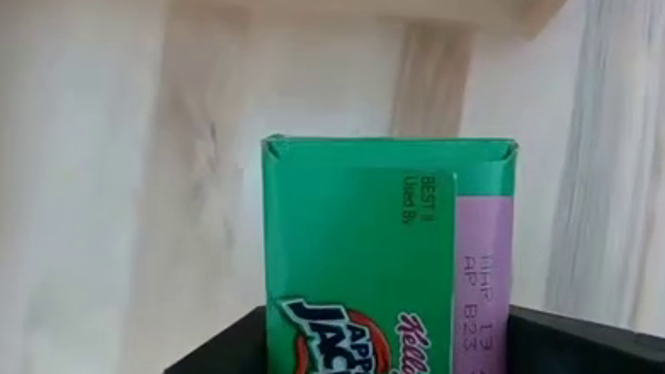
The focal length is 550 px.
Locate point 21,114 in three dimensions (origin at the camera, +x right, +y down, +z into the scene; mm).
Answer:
(-148, -34, 261)

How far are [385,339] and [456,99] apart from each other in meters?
0.18

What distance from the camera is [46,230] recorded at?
255 millimetres

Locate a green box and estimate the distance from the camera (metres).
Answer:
[392,332], 0.084 metres

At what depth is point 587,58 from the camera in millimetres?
242

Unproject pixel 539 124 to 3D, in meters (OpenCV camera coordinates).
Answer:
(0.089, -0.026, 0.241)

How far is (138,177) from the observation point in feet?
0.83

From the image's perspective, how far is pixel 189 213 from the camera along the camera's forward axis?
0.821ft

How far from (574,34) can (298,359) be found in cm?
21.4

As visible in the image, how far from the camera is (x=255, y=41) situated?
0.26m

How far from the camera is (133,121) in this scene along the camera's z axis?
257 mm

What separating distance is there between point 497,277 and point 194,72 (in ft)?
0.67

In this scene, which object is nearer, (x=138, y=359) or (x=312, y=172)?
(x=312, y=172)

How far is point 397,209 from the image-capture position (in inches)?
3.33

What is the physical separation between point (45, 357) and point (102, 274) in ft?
0.16

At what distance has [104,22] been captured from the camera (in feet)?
0.86

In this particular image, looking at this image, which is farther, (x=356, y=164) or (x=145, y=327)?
(x=145, y=327)

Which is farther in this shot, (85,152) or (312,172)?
(85,152)
